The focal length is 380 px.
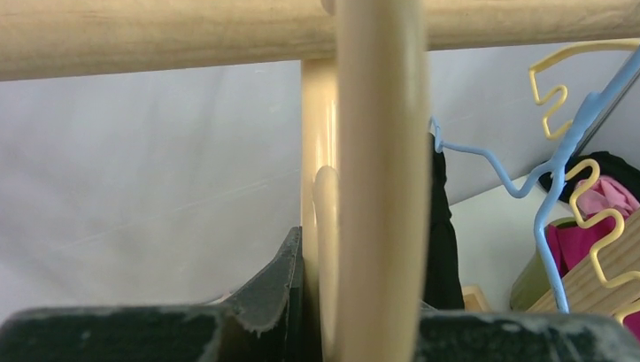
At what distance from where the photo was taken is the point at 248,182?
475mm

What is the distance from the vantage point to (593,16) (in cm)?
10.2

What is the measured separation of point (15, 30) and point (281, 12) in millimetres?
57

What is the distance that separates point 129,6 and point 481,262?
710 millimetres

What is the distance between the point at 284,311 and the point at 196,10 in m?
0.068

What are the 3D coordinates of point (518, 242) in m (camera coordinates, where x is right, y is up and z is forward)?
(0.376, -0.118, 0.711)

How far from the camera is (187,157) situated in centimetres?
40.8

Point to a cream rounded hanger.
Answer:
(378, 150)

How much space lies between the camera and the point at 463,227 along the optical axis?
73.2 centimetres

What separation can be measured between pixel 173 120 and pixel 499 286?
585 millimetres

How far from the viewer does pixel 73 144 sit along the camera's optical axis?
345mm

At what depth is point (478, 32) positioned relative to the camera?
100 millimetres

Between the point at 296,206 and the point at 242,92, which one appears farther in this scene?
the point at 296,206

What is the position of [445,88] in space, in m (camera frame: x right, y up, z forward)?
(0.170, 0.126, 0.514)

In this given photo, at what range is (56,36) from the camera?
0.278ft

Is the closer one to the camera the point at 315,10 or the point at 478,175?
the point at 315,10

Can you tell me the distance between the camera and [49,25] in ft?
0.274

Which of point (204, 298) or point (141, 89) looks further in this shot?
point (204, 298)
